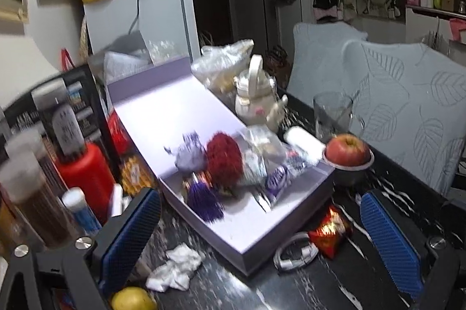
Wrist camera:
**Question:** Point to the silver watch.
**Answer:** Not in view

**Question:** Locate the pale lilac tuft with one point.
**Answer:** (189, 153)

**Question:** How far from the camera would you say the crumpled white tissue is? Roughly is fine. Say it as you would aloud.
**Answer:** Twelve inches

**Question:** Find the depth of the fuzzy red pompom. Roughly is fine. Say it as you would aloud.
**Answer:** Sixteen inches

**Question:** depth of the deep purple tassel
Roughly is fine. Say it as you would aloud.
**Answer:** Sixteen inches

